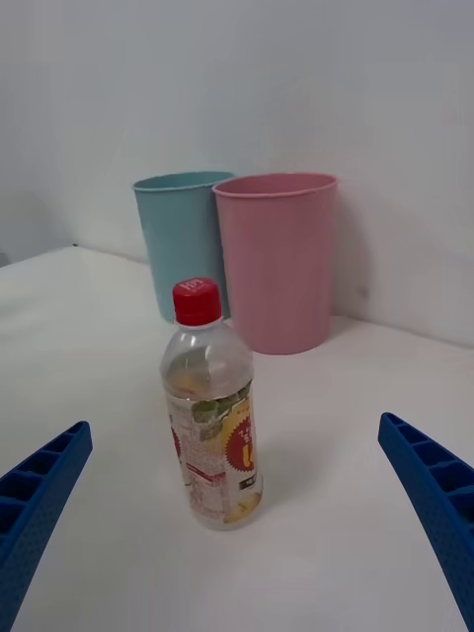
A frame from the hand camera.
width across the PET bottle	0.061 m.
